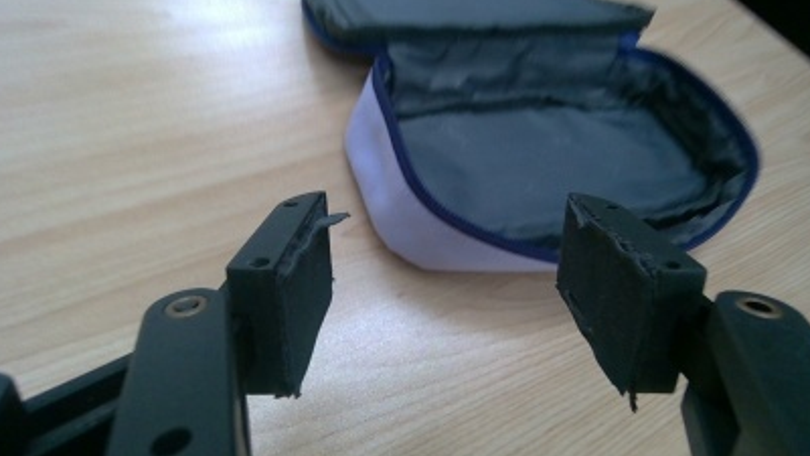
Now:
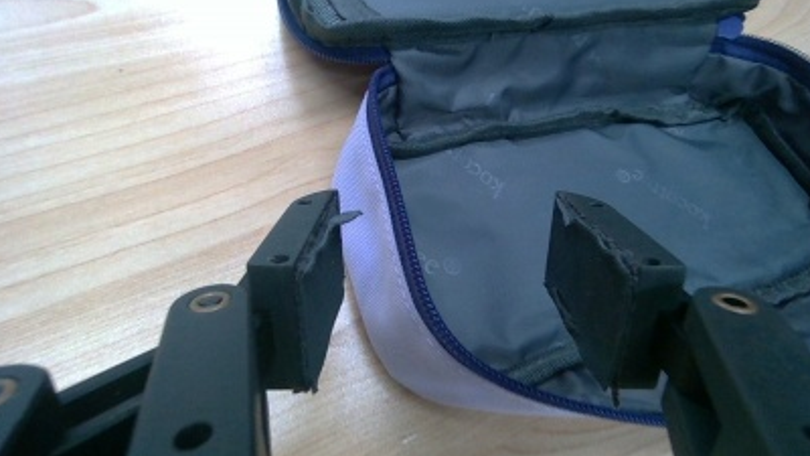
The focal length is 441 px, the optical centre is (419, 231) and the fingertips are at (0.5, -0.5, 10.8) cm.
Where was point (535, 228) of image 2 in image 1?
[493, 170]
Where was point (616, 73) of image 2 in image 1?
[550, 70]
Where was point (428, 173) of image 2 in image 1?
[413, 129]
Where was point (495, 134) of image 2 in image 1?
[462, 108]
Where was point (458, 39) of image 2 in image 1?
[433, 40]
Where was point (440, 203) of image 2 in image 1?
[424, 148]
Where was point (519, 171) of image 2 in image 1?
[481, 133]
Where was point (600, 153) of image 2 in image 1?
[540, 125]
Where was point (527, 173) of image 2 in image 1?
[485, 134]
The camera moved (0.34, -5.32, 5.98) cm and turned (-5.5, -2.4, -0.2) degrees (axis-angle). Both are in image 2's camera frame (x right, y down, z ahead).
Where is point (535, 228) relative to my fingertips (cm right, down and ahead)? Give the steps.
Match in image 1: (493, 170)
Lens distortion: small
Without the rotation = (493, 170) rotated by (5.5, 2.4, 0.2) degrees = (514, 126)
Shift in y = 126 - 228 = -102 px
Pixels from centre = 126 - 231 = -105 px
Depth = (focal length * move down - pixels from centre * move ahead) / shift = (441 * (-5.32) - (-105) * 5.98) / (-102) = (-2346.12 - (-627.9)) / (-102) = -1718.22 / (-102) = 16.8 cm
Right of the camera = (x - centre x) * depth / focal length = (535 - 419) * 16.8 / 441 = 4.4 cm
Down from the camera = (y - centre y) * depth / focal length = (228 - 231) * 16.8 / 441 = -0.1 cm
From the fingertips = (right, down, depth) - fingertips = (4.4, -0.1, 16.8) - (0.5, -0.5, 10.8) = (3.9, 0.4, 6.0) cm
Between the fingers? no
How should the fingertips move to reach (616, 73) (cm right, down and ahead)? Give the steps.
Match in image 1: (550, 70)
Lens distortion: small
Without the rotation = (550, 70) rotated by (5.5, 2.4, 0.2) degrees = (577, 18)
Shift in y = 18 - 73 = -55 px
Pixels from centre = 18 - 231 = -213 px
Depth = (focal length * move down - pixels from centre * move ahead) / shift = (441 * (-5.32) - (-213) * 5.98) / (-55) = (-2346.12 - (-1273.74)) / (-55) = -1072.38 / (-55) = 19.5 cm
Right of the camera = (x - centre x) * depth / focal length = (616 - 419) * 19.5 / 441 = 8.7 cm
Down from the camera = (y - centre y) * depth / focal length = (73 - 231) * 19.5 / 441 = -7.0 cm
From the fingertips = (right, down, depth) - fingertips = (8.7, -7.0, 19.5) - (0.5, -0.5, 10.8) = (8.2, -6.5, 8.7) cm
Between the fingers? no
